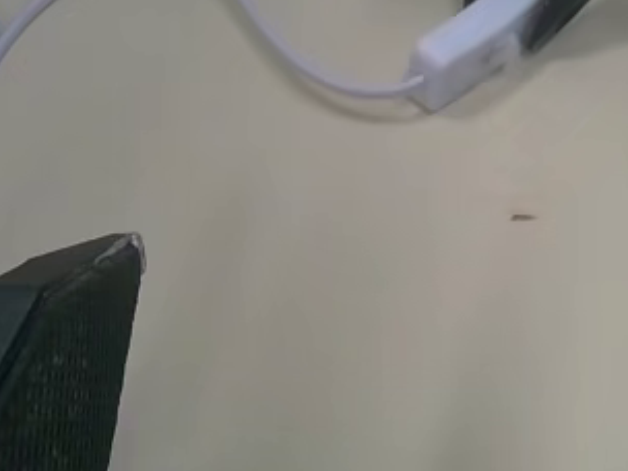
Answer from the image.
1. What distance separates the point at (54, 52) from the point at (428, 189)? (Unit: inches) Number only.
6
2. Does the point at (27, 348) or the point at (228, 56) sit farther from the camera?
point at (228, 56)
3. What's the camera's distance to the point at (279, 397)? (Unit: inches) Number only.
9
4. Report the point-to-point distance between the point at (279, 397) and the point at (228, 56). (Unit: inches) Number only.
5
